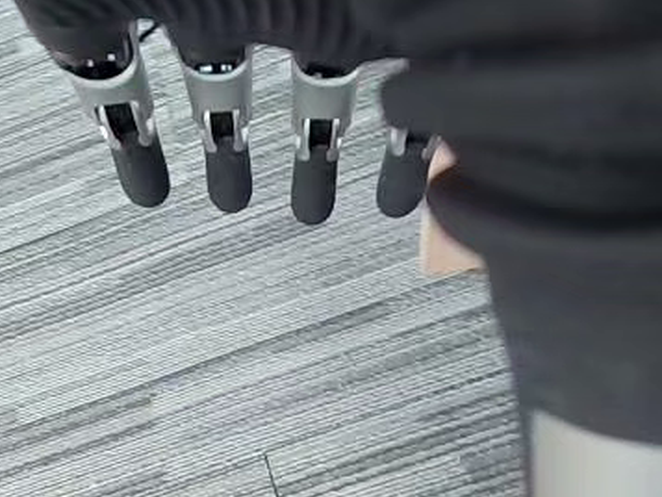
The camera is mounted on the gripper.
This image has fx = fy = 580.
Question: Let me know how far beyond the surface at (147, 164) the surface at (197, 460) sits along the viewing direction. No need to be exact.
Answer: About 30 cm further away.

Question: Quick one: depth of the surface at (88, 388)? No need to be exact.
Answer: Maybe 48 cm.

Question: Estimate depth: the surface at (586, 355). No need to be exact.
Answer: It's about 7 cm away.

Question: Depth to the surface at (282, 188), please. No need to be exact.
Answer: 59 cm or so.

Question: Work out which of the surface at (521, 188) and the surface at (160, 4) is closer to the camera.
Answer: The surface at (521, 188) sits closer.

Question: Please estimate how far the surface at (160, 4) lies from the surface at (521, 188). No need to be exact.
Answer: Roughly 6 cm.

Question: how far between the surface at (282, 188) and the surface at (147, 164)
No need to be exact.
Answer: My estimate is 44 cm.

